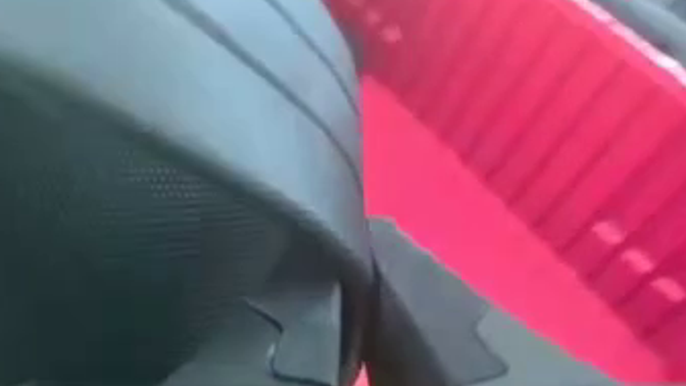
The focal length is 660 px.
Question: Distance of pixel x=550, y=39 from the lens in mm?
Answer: 582 millimeters.

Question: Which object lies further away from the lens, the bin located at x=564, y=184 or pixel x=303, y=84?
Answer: The bin located at x=564, y=184.

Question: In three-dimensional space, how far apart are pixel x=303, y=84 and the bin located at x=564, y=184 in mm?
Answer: 554 millimeters.

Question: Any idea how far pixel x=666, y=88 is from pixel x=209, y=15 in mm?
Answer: 519 millimeters.

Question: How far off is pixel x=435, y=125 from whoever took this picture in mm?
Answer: 700 millimeters.

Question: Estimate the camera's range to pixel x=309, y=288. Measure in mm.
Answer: 76 millimeters.

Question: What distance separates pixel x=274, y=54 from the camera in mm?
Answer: 101 millimeters.

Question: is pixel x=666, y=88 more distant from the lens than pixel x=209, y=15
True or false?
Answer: True.

